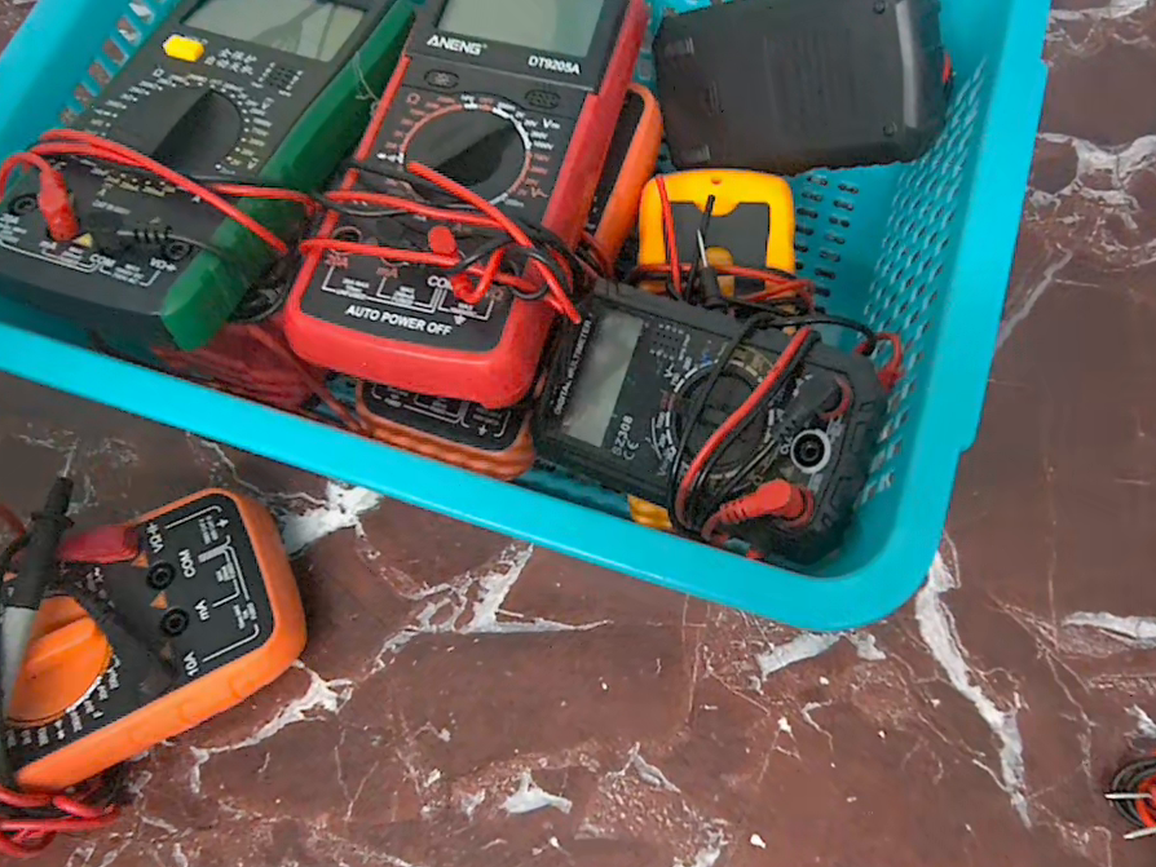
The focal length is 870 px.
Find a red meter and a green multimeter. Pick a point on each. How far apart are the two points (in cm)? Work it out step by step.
Red meter: at (495, 116), depth ≈ 33.3 cm
Green multimeter: at (246, 91), depth ≈ 32.0 cm
Offset in the image plane ≈ 8.9 cm
Depth offset = 33.3 - 32.0 = 1.3 cm
Total distance = √(offset in the image plane² + depth offset²) = √(8.9² + 1.3²) = 9.0 cm
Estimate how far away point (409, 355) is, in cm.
29.3
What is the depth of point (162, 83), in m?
0.32
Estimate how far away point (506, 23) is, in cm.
35.0
